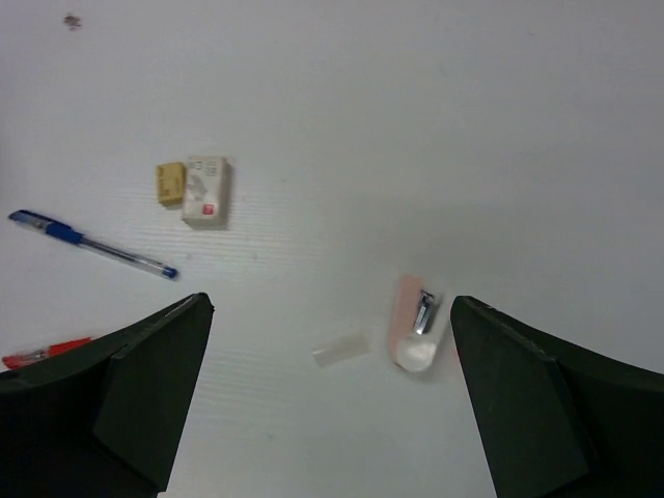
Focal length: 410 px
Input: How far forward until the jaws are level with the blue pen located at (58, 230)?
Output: approximately 14 cm
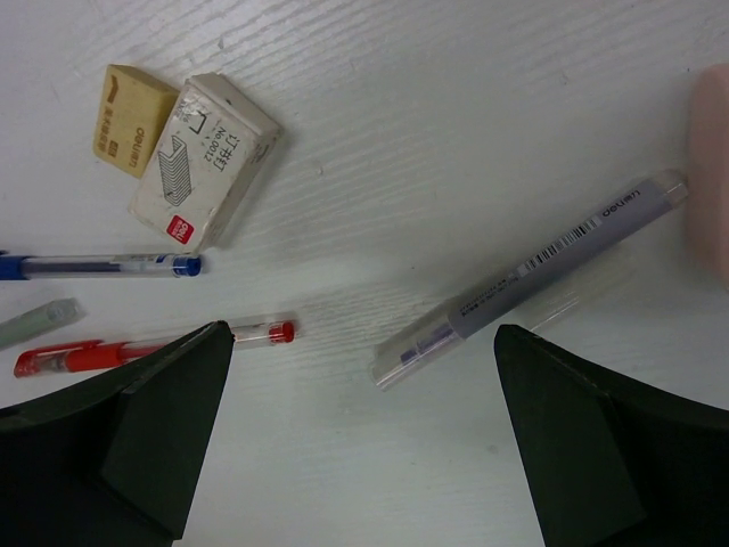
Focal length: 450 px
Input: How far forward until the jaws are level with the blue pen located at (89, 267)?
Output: approximately 4 cm
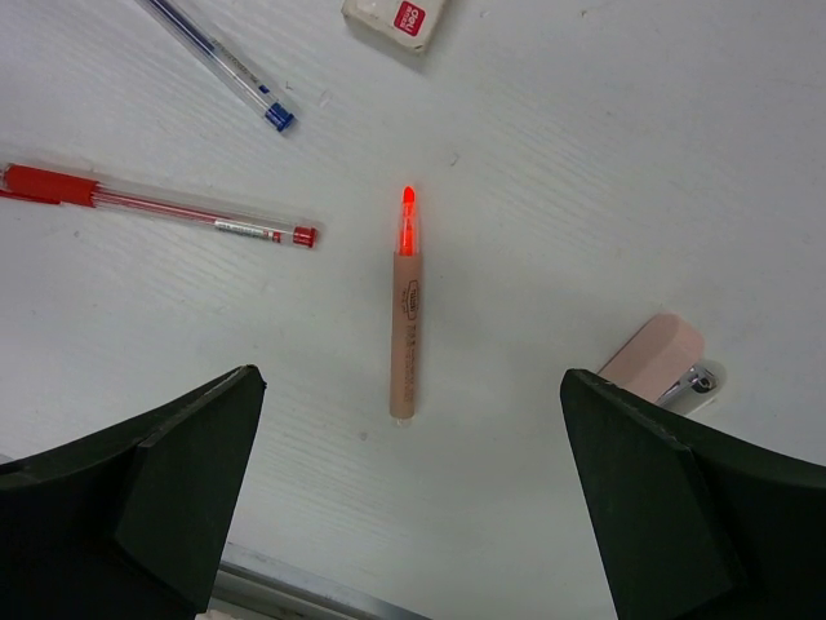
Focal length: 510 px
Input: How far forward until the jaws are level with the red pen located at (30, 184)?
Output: approximately 7 cm
